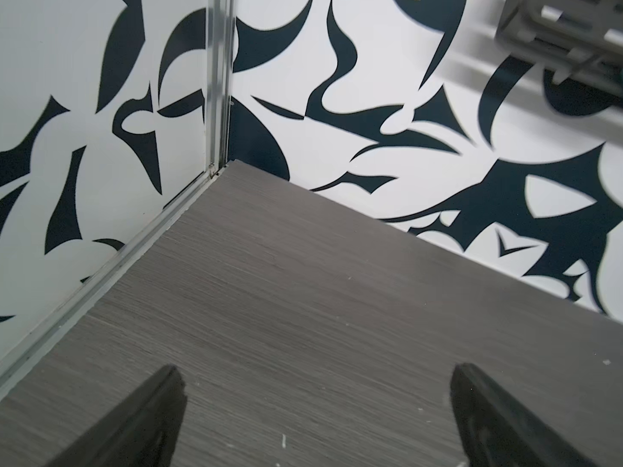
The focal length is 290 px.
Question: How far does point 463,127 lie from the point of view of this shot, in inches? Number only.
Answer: 17.8

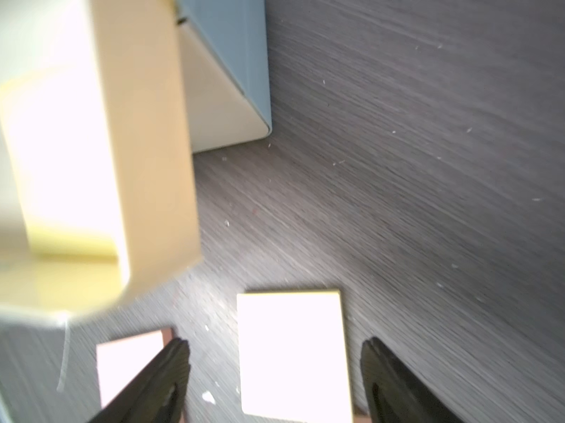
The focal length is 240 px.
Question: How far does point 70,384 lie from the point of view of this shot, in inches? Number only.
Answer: 9.4

